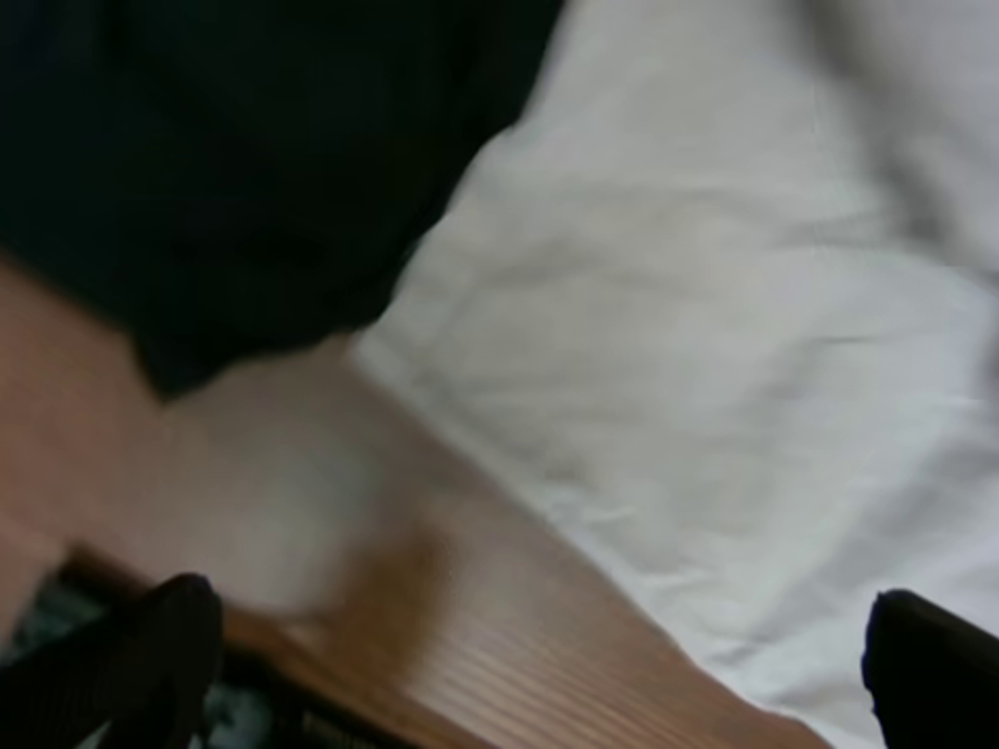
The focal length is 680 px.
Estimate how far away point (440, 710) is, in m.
0.338
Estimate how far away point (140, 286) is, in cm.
27.3
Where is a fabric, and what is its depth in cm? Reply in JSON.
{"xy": [810, 425], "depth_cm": 32.0}
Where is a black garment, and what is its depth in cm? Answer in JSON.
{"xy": [205, 152], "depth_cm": 25.7}
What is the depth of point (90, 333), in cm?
29.5
